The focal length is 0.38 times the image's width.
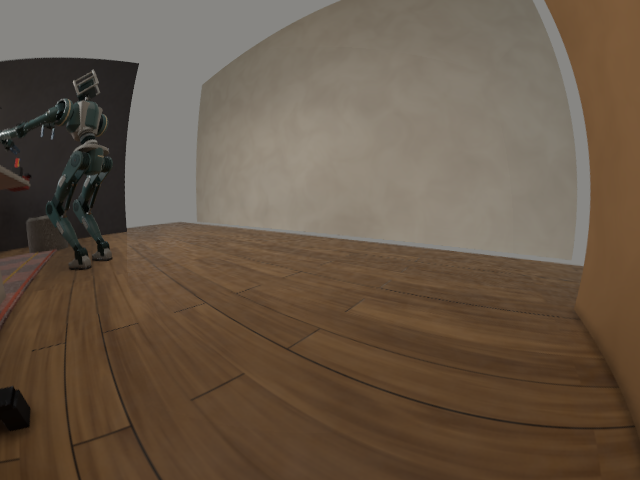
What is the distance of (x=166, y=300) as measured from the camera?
0.78 m

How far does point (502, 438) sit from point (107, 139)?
455.5 centimetres

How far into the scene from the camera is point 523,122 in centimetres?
125.9

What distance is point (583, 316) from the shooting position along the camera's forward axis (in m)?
0.45

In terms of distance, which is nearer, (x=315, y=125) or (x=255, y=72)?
(x=315, y=125)

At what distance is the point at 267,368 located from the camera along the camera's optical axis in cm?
46.7

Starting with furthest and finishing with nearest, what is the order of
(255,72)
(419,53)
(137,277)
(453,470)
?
1. (255,72)
2. (419,53)
3. (137,277)
4. (453,470)

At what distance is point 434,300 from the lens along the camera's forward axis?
31.49 inches

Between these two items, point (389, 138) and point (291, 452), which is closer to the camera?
point (291, 452)

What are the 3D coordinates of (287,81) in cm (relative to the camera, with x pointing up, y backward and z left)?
(195.1, -258.3, 40.0)

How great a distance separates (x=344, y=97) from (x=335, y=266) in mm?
1803

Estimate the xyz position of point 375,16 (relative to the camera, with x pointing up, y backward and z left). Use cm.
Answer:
(232.2, -176.6, -57.7)

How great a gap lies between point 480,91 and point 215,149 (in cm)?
382.0

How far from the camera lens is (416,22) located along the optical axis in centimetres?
155.2

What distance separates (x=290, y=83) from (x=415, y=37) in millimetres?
1562

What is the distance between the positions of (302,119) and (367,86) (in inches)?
33.04

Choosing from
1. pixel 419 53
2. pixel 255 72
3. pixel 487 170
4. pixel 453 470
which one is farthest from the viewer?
pixel 255 72

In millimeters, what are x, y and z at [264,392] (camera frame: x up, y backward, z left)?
(-285, -392, 104)

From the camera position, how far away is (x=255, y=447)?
0.865ft

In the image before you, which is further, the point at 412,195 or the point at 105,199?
the point at 105,199

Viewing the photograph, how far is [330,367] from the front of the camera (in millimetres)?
476

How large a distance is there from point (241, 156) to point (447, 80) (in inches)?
109.36

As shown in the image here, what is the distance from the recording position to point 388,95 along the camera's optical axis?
1.90 meters
